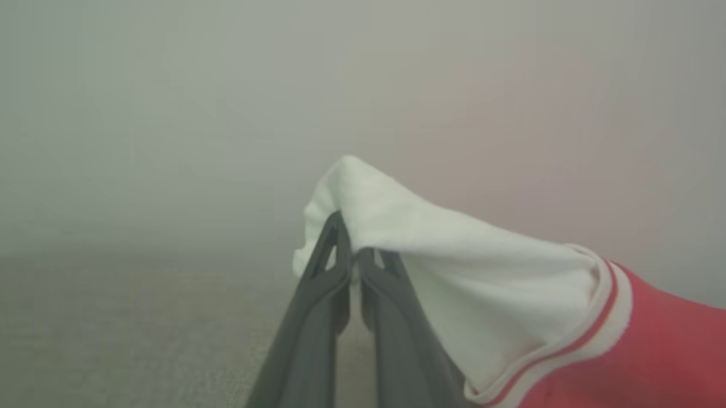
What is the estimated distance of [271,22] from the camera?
312mm

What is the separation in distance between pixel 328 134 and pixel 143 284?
20.1 cm

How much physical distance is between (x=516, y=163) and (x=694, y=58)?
0.587 ft

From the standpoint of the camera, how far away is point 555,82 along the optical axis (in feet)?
1.072

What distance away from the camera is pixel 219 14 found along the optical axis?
311mm

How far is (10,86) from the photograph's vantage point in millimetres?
349

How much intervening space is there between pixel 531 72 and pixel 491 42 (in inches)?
1.84

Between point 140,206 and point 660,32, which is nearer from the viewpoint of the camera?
point 660,32

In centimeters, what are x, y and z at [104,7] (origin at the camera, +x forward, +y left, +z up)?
(31.1, 22.7, 17.2)

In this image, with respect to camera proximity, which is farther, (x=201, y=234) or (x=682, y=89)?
(x=201, y=234)

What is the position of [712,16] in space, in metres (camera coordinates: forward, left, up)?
(0.292, -0.302, 0.162)

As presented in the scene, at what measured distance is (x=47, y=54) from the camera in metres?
0.332

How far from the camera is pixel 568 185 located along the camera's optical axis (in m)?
0.376

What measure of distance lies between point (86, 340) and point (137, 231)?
0.220 m

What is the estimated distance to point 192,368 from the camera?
0.696 ft

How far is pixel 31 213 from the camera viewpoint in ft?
1.309

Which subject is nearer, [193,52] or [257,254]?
[193,52]

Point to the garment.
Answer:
[641,371]
